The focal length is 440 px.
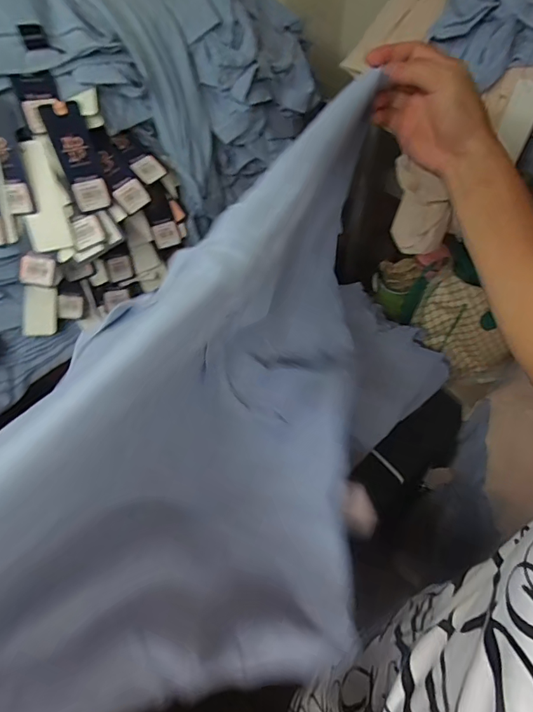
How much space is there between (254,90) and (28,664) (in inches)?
28.63

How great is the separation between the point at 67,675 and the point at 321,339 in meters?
0.406

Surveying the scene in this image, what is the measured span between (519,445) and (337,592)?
48.0cm

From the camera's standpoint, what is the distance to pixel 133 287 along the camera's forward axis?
70.4 cm

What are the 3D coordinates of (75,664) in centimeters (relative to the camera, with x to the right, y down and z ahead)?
(-8.6, 13.7, 20.1)

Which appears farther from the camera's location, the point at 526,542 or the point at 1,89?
the point at 1,89

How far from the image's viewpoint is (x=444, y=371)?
73.6 centimetres

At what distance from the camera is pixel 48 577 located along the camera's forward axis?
0.187 m

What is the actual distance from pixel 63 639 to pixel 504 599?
201 millimetres

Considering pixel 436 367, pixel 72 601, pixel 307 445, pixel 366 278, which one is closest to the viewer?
pixel 72 601

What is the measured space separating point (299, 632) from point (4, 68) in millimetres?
607

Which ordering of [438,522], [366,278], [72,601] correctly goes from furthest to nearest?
[366,278] → [438,522] → [72,601]

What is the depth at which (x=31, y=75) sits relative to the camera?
1.577ft

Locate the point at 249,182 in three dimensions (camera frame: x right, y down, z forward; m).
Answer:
(-0.029, -0.294, 0.738)

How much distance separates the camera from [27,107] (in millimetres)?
485

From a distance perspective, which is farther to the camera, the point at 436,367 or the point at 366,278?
the point at 366,278

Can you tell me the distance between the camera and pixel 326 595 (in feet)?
1.135

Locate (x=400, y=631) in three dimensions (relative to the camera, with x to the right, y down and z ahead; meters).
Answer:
(0.118, 0.241, 0.394)

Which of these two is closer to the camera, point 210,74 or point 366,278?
point 210,74

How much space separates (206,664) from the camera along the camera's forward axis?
262 millimetres

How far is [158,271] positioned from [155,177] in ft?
0.469

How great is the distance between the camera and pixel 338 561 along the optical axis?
366 mm

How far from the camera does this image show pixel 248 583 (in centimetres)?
33.8
